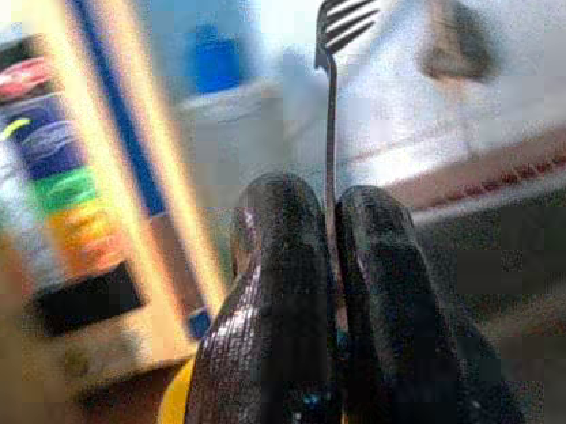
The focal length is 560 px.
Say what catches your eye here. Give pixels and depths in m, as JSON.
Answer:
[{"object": "fork", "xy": [340, 21], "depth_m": 0.481}]

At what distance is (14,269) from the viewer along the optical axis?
0.940 feet

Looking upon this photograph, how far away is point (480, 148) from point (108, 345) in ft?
1.385

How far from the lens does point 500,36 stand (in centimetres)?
53.3

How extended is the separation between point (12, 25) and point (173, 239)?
136 millimetres

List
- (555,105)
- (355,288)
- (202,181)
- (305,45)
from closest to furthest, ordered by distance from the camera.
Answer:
(355,288) < (202,181) < (305,45) < (555,105)

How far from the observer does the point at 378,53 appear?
0.502m

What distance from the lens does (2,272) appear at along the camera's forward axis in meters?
0.271

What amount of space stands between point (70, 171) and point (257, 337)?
0.813 ft

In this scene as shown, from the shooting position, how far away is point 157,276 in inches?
12.51

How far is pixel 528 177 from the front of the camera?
1.679ft

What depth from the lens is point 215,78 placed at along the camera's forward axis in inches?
11.99

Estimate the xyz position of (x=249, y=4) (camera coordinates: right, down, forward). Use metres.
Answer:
(-0.028, -0.177, 0.459)

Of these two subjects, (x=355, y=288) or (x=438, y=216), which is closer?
(x=355, y=288)

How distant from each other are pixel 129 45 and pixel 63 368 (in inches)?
7.22

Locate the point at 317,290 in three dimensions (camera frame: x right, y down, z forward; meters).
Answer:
(0.004, 0.010, 0.069)

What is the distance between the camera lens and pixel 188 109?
306 millimetres

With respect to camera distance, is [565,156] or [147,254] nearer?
[147,254]
